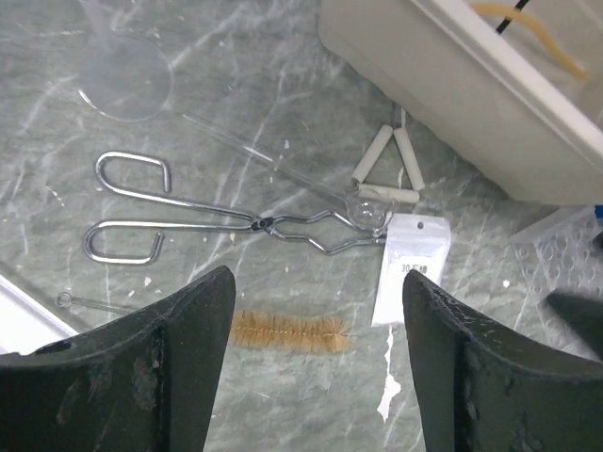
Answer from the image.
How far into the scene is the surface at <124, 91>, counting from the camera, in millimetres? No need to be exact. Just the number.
298
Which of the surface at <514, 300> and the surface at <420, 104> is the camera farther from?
surface at <514, 300>
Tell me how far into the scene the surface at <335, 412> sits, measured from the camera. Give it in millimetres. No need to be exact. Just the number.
325
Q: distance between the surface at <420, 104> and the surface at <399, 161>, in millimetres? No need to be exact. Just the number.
52
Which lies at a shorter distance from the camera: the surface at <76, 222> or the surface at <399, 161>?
surface at <76, 222>
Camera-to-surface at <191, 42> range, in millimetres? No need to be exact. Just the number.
310
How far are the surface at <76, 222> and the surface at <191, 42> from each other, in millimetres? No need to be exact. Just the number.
154
